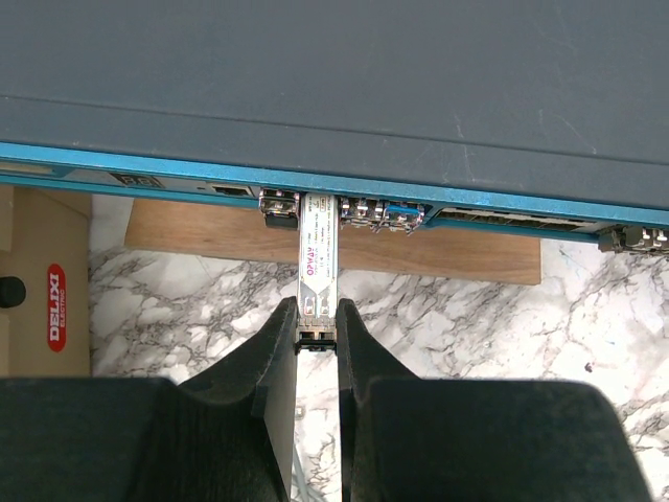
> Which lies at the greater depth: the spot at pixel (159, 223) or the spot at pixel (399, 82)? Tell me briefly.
The spot at pixel (159, 223) is more distant.
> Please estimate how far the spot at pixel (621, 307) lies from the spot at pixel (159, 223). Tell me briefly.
About 500 millimetres.
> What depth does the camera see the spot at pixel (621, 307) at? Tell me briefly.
I'd say 430 millimetres.
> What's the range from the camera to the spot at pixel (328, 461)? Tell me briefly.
Somewhere near 397 millimetres.
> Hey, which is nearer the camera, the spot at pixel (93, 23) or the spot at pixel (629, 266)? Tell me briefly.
It looks like the spot at pixel (93, 23) is nearer.
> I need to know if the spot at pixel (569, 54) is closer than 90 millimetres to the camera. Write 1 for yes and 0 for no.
0
